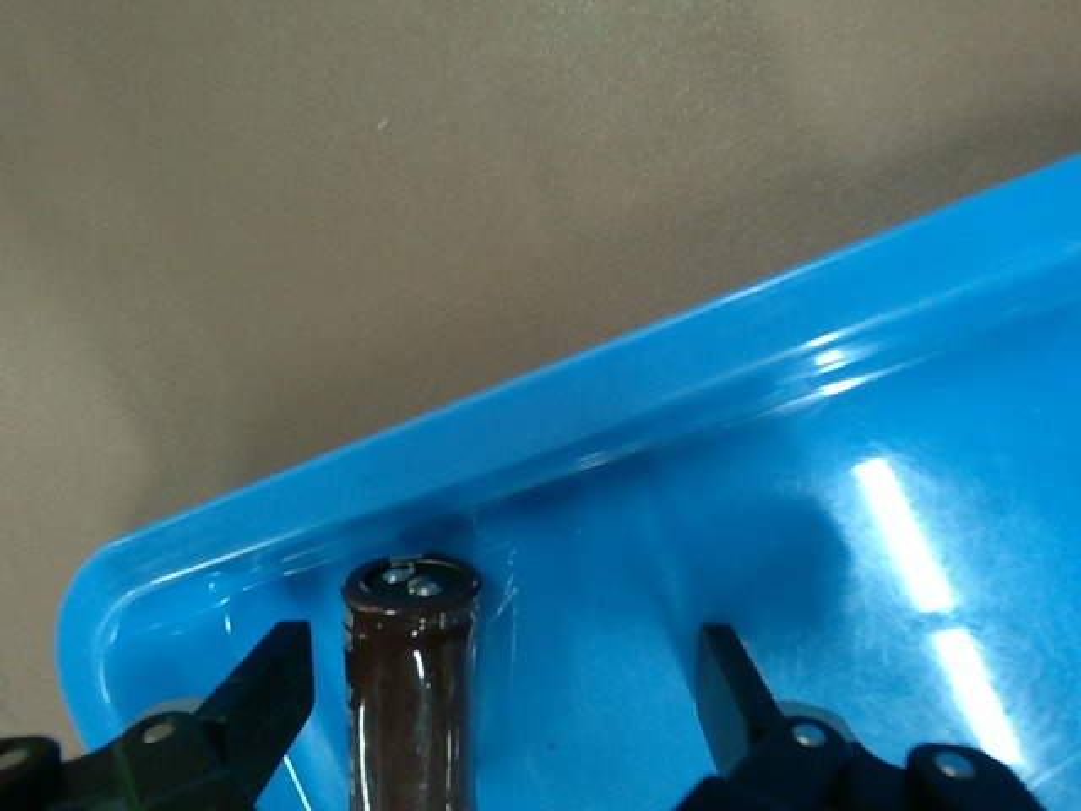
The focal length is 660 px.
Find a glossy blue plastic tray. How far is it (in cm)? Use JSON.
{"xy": [828, 463], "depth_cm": 13.1}
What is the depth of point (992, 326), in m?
0.120
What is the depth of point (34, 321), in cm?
17.3
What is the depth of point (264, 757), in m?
0.127
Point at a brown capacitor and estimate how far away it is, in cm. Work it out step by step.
Position in the image: (411, 607)
Edges: (348, 683), (470, 683)
Apparent span = 470 - 348 = 122 px
Actual span ≈ 2.5 cm
Distance = focal length · actual span / apparent span = 660 · 2.5 / 122 = 13.5 cm
